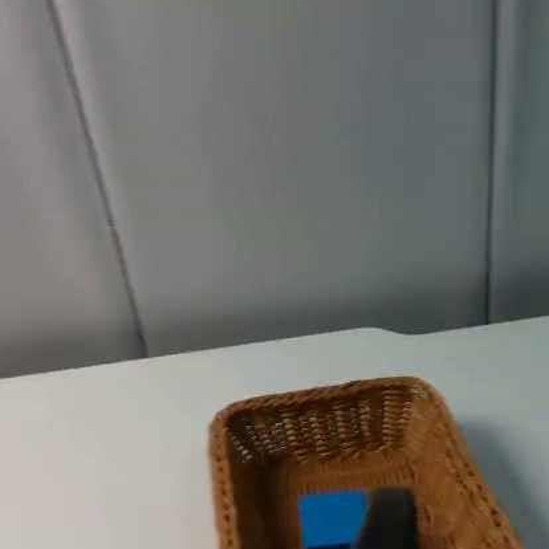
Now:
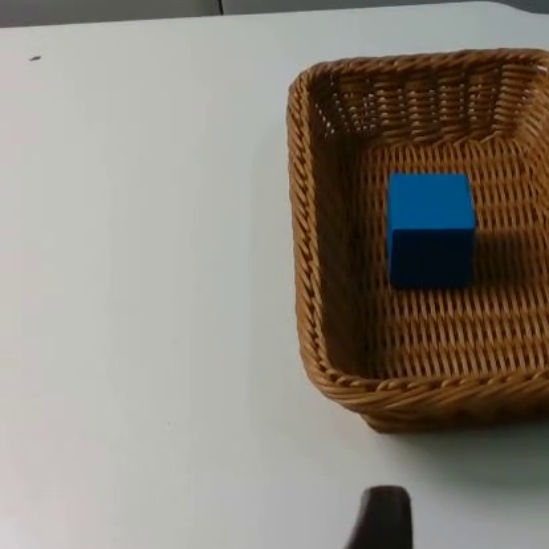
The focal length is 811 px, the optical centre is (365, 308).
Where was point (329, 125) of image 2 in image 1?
[245, 452]
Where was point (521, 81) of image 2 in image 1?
[400, 402]
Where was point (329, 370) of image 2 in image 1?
out of view
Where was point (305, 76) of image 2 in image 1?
[221, 415]
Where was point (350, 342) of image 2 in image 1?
out of view
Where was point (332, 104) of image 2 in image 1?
[246, 434]
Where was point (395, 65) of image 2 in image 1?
[295, 399]
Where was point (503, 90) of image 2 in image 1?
[386, 410]
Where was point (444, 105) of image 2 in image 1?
[341, 425]
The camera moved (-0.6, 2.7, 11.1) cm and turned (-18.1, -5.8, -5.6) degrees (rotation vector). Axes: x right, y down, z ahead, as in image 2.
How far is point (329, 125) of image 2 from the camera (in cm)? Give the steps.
In image 1: (245, 452)
Lens distortion: small
Corrected for the turn = (245, 452) rotated by (18.1, 5.8, 5.6) degrees = (328, 185)
Parallax in y = 185 - 125 = 60 px
Pixels from centre = 185 - 308 = -123 px
Depth = (focal length * move down - pixels from centre * move ahead) / parallax = (811 * 2.7 - (-123) * 11.1) / 60 = (2189.7 - (-1365.3)) / 60 = 3555 / 60 = 59.2 cm
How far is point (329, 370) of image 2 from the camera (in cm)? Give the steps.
In image 1: out of view, so can't triangulate
Estimated depth ~ 40.6 cm
